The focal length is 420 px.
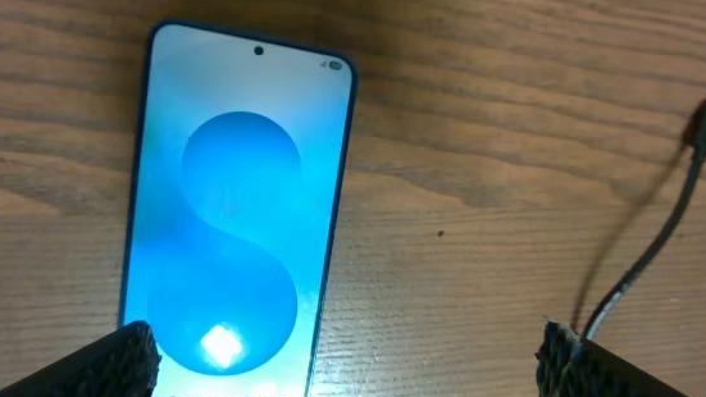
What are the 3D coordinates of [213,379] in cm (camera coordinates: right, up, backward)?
(-5.4, -7.0, -16.0)

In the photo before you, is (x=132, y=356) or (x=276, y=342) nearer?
(x=132, y=356)

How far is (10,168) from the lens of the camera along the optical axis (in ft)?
0.47

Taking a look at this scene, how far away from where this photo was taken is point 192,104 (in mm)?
147

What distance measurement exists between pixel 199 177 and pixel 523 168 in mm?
139

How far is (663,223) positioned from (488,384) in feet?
0.40

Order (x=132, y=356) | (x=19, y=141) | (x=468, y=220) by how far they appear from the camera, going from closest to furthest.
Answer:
1. (x=132, y=356)
2. (x=19, y=141)
3. (x=468, y=220)

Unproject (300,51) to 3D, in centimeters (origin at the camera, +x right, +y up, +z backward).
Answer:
(-1.9, 5.3, -15.2)

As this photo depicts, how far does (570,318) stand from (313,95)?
0.546ft

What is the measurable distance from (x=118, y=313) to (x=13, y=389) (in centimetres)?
9.8

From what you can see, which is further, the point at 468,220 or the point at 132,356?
the point at 468,220

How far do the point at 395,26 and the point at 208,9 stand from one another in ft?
0.24

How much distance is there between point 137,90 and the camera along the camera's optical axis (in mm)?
151

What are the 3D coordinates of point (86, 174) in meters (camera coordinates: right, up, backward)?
(-0.096, 0.009, -0.150)

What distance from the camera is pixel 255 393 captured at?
0.16 metres

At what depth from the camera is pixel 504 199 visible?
19.0 cm

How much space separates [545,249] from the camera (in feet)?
0.65

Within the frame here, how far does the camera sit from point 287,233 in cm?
15.9

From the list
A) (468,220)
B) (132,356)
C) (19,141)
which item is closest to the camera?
(132,356)

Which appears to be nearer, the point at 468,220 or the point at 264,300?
the point at 264,300

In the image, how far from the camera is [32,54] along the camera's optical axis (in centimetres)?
14.2

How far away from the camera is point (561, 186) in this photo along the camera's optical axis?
7.71 inches

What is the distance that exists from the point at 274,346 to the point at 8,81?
0.436ft
